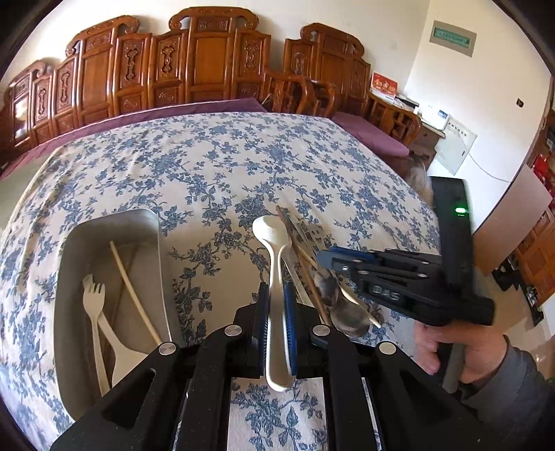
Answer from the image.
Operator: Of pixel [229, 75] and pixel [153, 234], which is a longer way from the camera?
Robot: pixel [229, 75]
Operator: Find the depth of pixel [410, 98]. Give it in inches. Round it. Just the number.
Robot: 54
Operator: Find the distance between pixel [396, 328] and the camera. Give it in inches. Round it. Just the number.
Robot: 8
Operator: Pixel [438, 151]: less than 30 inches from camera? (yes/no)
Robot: no
